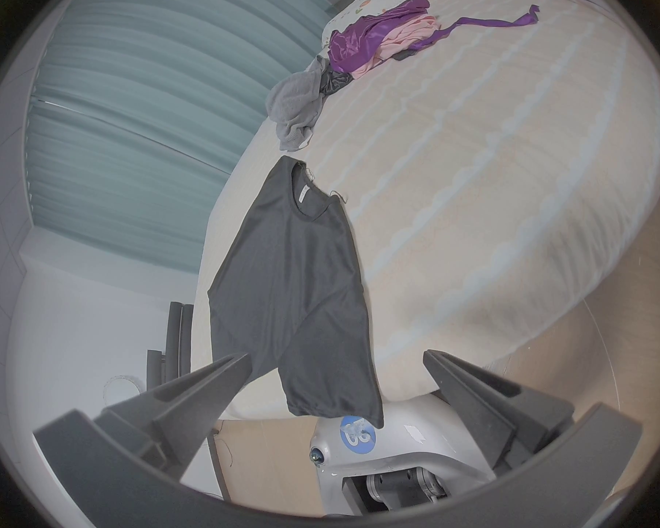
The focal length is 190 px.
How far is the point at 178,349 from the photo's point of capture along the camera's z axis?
65.87 inches

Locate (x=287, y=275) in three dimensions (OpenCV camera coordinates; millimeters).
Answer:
(-71, 19, 308)

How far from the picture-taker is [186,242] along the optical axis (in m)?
1.912

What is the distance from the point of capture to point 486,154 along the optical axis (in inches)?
5.13

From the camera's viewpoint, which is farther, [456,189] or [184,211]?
[184,211]

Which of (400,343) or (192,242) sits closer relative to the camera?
(400,343)

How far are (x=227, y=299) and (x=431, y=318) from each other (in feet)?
1.698

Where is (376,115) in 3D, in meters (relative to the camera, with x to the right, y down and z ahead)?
(0.075, -0.241, 0.253)

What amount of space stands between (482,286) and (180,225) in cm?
241.1

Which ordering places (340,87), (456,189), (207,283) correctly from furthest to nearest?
1. (207,283)
2. (340,87)
3. (456,189)

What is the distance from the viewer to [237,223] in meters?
0.627

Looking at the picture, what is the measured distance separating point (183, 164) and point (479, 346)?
6.608ft

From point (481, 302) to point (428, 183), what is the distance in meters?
0.126

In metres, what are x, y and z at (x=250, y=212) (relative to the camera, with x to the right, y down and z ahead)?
(-0.217, -0.138, 0.483)

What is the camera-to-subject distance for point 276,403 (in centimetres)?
25.6

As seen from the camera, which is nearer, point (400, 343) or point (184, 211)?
point (400, 343)

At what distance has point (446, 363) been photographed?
6.9cm

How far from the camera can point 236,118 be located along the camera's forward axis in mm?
1144

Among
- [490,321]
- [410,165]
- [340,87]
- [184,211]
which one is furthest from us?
[184,211]

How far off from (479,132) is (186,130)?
1.836 metres

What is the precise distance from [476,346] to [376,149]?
0.261 metres

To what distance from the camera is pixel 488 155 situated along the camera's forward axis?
0.423 ft

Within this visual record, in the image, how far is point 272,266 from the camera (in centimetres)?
35.0
